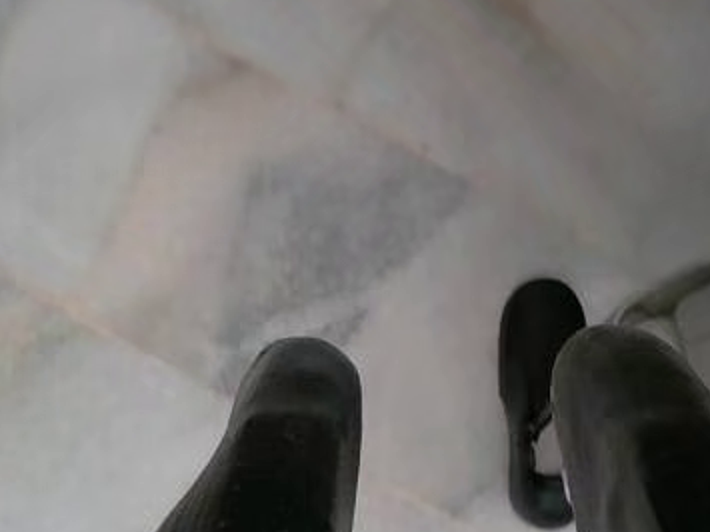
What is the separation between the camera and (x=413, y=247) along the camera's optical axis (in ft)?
2.123

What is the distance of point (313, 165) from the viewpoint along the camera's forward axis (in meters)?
0.661

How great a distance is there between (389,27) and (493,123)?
0.377 feet

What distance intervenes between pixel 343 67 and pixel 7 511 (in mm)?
449

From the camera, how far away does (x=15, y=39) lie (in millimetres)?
696

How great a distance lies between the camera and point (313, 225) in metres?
0.656

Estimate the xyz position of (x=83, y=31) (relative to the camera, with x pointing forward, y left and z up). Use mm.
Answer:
(690, 222, 192)

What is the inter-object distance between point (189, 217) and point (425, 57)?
0.230m

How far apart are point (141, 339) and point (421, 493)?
25.6 cm

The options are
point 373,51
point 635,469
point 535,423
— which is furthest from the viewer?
point 373,51

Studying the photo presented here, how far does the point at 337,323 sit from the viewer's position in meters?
0.646

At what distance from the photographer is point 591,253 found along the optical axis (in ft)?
2.082

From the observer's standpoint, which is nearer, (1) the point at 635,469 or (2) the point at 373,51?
(1) the point at 635,469

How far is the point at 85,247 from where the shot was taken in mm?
672

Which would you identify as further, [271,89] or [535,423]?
[271,89]

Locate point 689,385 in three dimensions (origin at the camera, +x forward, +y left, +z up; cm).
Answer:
(8.1, -3.5, -1.2)

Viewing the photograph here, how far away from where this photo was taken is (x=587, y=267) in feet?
2.079

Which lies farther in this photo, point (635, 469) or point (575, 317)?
point (575, 317)

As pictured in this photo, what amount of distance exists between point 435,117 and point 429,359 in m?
0.194

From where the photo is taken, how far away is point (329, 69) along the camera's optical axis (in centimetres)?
66.8

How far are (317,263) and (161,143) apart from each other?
16.1 cm

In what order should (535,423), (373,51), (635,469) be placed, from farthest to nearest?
(373,51) > (535,423) > (635,469)

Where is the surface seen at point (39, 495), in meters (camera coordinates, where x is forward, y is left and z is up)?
(0.654, 0.254, -0.184)
